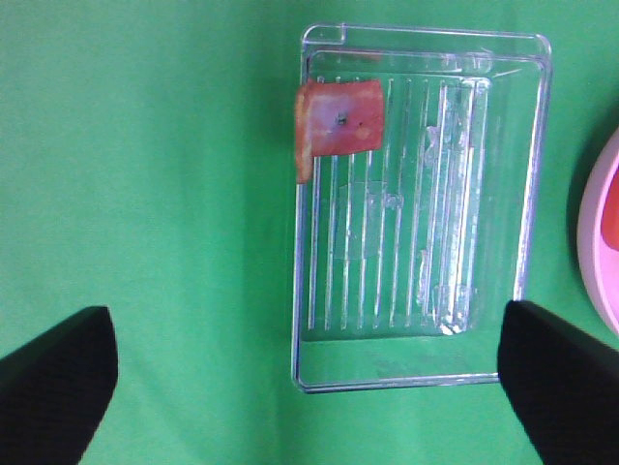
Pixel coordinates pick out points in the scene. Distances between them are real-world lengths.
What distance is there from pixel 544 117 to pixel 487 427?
22.2cm

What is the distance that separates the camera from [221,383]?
31.0 centimetres

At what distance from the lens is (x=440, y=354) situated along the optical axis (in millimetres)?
331

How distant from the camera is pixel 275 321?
308 mm

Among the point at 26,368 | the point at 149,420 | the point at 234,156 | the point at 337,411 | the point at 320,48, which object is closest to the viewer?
the point at 26,368

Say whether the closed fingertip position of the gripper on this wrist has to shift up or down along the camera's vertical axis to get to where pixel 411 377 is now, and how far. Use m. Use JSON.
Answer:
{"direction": "down", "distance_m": 0.065}

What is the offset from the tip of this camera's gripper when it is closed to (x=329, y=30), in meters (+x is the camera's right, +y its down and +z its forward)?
(0.011, -0.122, 0.120)

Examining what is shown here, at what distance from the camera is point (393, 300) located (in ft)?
1.045

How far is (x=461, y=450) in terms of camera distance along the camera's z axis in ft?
1.149

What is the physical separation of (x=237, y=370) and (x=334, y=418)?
7.6 cm

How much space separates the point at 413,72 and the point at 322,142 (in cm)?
7.0

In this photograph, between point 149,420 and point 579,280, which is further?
point 579,280

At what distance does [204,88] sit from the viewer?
0.275 m

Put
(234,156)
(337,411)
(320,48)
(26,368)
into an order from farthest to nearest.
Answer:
1. (337,411)
2. (234,156)
3. (320,48)
4. (26,368)

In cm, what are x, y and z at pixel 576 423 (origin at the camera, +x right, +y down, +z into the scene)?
(5.1, 4.0, 9.2)

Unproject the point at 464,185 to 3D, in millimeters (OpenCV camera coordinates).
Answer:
(102, -17, 312)

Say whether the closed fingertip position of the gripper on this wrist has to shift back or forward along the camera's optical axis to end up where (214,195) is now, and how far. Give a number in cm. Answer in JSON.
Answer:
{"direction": "forward", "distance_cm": 16.6}

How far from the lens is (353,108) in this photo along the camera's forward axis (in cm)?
28.8

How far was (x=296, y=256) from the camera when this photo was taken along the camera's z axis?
11.54 inches

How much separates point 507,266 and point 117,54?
0.912 ft

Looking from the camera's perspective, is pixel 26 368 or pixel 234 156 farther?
pixel 234 156

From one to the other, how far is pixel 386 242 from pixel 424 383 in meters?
0.087

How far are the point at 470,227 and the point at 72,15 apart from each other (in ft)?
0.879

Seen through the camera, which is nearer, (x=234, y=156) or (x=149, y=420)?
(x=234, y=156)

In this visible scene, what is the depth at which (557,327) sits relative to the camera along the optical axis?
0.102 m

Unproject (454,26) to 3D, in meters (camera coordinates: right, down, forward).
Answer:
(0.089, -0.112, 0.292)

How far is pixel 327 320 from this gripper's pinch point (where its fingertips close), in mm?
197
